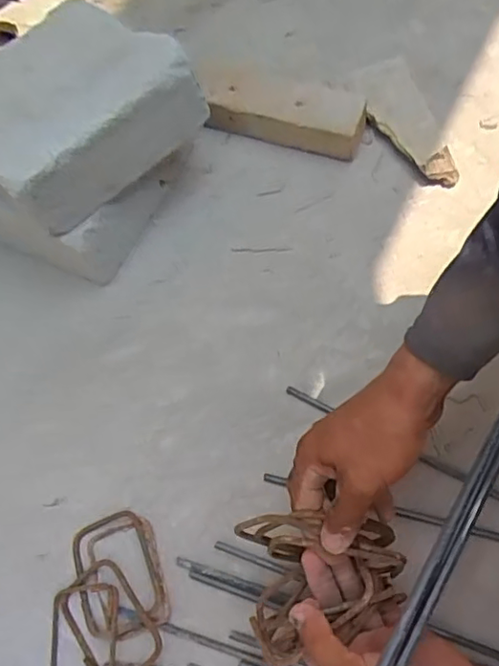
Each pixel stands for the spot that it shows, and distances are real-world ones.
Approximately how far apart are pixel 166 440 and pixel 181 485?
0.05 m

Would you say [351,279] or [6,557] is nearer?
[6,557]

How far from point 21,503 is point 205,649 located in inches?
8.84

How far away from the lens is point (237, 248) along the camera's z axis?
68.1cm

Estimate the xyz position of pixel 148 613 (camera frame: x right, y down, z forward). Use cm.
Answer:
(-8.7, 24.5, 50.7)

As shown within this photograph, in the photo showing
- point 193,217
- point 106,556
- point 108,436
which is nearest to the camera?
point 106,556

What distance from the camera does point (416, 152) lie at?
67.7 centimetres

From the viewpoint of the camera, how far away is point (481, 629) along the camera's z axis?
1.520ft

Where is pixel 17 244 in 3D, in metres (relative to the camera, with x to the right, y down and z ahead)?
(-0.237, -0.083, 0.711)

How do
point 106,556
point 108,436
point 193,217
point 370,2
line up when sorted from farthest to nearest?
point 370,2 → point 193,217 → point 108,436 → point 106,556

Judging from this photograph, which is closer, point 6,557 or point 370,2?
point 6,557

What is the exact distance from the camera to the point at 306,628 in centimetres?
38.3

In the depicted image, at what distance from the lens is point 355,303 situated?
2.079ft

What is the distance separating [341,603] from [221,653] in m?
0.15

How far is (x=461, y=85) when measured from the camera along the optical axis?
733 millimetres

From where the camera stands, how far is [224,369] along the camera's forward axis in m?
0.62

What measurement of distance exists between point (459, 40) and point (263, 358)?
0.47 meters

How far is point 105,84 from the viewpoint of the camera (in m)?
0.59

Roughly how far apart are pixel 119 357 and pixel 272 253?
0.635 feet

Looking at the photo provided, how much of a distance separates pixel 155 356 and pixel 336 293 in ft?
0.65

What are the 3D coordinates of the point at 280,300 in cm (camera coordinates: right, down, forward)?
(3.6, -2.8, 64.8)

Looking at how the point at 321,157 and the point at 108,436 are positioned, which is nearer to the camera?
the point at 108,436

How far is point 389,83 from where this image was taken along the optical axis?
2.374 feet
